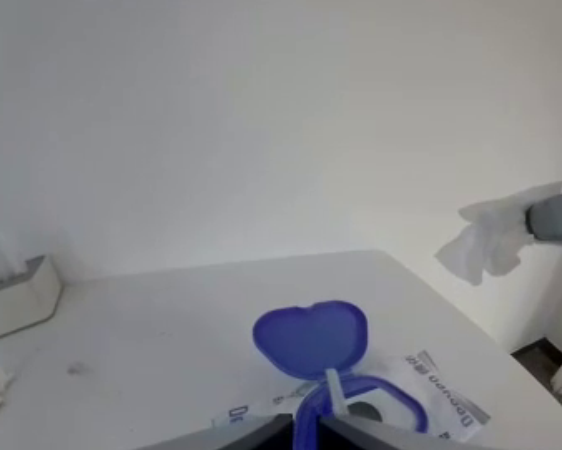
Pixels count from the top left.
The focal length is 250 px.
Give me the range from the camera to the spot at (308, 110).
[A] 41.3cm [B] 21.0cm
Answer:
[A]
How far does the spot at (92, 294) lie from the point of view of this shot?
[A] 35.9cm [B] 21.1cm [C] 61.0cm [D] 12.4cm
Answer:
[A]
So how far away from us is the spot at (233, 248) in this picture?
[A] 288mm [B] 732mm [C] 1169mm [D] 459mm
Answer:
[D]
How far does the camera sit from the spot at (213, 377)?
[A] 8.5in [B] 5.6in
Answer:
[A]
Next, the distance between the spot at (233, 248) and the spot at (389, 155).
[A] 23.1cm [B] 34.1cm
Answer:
[B]
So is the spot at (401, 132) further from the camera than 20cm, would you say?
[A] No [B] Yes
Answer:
[B]
